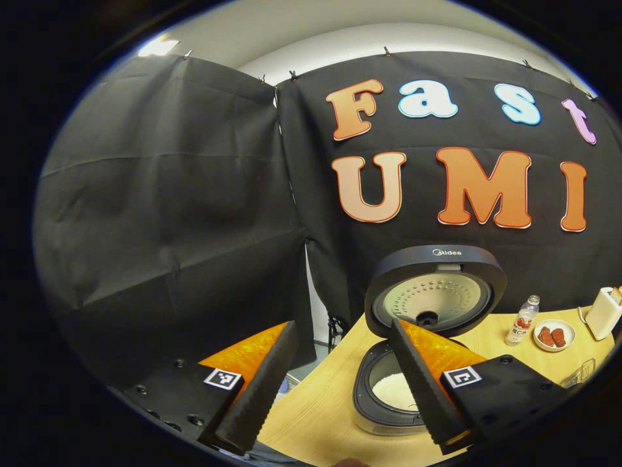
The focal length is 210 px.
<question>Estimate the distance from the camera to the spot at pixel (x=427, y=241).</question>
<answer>About 668 mm.</answer>
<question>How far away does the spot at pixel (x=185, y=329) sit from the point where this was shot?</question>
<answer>About 511 mm from the camera.</answer>
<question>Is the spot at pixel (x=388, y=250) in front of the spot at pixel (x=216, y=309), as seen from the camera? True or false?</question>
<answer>false</answer>
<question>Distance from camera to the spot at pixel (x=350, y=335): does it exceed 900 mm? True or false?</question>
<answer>false</answer>
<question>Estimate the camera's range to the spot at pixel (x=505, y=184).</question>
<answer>Around 428 mm.</answer>
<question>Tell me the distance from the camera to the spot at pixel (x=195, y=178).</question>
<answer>598 mm from the camera.</answer>
